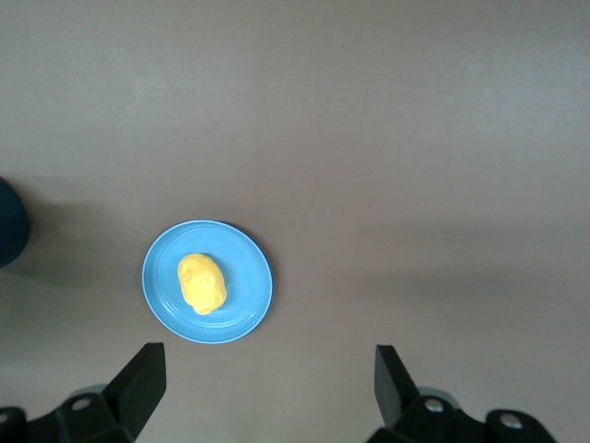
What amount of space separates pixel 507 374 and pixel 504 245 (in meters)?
0.218

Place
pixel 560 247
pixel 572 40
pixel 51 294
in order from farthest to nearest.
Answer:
pixel 51 294 > pixel 560 247 > pixel 572 40

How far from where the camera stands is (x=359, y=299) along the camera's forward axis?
55.5 centimetres

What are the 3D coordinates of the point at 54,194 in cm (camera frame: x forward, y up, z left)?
(53.8, 4.4, 36.9)

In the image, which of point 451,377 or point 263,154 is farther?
point 451,377

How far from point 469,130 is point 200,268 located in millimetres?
425

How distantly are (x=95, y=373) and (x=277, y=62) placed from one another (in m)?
0.584

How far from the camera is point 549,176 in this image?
0.505m

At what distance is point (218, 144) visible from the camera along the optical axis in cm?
51.3

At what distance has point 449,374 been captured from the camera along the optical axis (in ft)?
1.888

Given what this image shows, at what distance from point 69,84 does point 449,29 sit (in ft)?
1.741

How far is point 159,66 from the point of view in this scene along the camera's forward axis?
1.618 feet

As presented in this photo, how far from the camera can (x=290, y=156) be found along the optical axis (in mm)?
513

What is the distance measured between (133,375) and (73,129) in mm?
513

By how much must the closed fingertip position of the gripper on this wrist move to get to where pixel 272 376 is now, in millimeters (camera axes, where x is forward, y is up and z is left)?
(426, -194, 31)

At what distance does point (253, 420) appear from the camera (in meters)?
0.610

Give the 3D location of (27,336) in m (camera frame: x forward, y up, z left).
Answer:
(0.591, -0.190, 0.452)

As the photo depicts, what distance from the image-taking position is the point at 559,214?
516 mm

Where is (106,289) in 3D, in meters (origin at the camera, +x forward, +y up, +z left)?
(0.568, -0.106, 0.306)

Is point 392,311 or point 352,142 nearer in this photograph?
point 352,142

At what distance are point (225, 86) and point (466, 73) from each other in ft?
1.086

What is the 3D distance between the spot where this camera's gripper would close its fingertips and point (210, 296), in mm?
366

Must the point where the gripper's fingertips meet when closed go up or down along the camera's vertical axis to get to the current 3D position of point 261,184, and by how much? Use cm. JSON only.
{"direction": "up", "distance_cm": 11.6}

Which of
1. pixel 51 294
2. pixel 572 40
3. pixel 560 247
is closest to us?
pixel 572 40

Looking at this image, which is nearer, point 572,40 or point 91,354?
point 572,40

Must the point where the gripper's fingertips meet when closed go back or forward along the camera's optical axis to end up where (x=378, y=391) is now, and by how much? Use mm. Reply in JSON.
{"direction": "back", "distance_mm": 22}

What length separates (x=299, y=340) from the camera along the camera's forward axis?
573 mm
